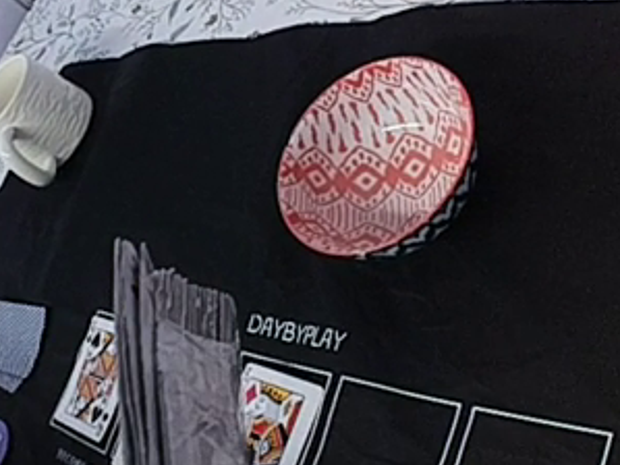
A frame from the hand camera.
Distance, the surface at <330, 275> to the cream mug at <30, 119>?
34.8 cm
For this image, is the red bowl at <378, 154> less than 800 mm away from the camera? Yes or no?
yes
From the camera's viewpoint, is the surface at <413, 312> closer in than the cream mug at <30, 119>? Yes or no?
yes
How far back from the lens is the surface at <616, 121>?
34.9 cm
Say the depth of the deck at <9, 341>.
56.2 cm
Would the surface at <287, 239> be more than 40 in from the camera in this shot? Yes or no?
no
